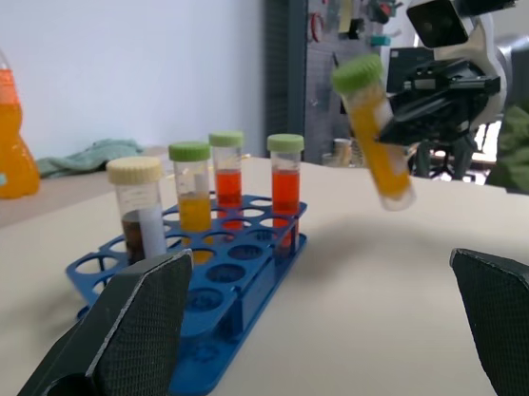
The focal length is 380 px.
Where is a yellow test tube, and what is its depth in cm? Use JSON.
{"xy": [356, 80], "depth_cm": 27.8}
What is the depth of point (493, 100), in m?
0.294
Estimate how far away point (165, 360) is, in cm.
8.1
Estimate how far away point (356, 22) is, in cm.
147.4
